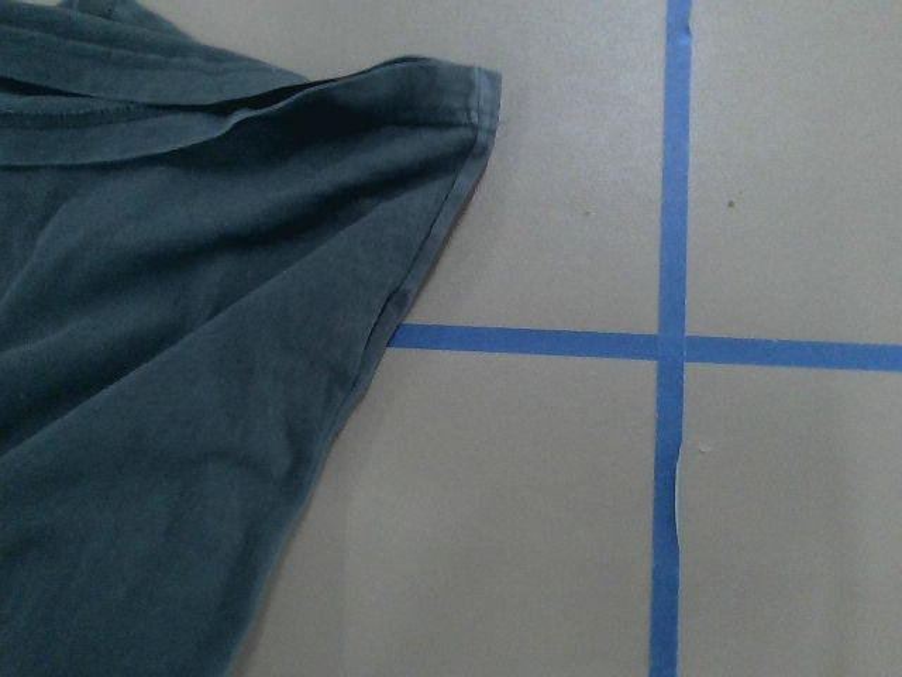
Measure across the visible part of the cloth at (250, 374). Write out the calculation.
Real size: about 22.8 cm
Endpoints: (250, 59), (250, 621)
Apparent size = 621 - 59 = 562 px
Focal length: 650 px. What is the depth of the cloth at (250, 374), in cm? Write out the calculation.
Distance from the camera = focal length * real size / apparent size = 650 * 22.8 / 562 = 26.4 cm
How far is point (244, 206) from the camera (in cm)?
26.4
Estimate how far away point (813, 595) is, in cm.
23.1
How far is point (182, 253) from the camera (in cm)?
26.3
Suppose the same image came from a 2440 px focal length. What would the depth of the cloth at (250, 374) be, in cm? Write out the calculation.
Distance from the camera = focal length * real size / apparent size = 2440 * 22.8 / 562 = 99.0 cm
